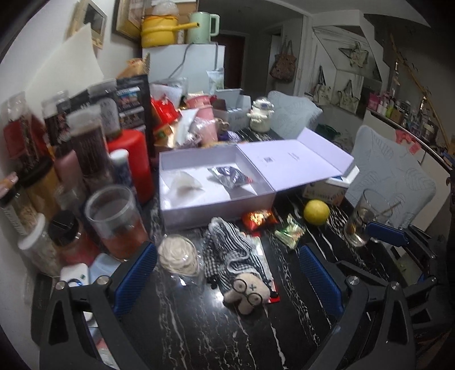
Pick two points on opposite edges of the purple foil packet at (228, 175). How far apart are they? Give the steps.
Physical size ≈ 5.7 cm
Edge pixels: (221, 184), (236, 167)
Size in the image = √((236 - 221)² + (184 - 167)²) = 23 px
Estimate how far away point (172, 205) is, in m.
0.369
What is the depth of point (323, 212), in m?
0.320
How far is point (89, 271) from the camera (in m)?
0.192
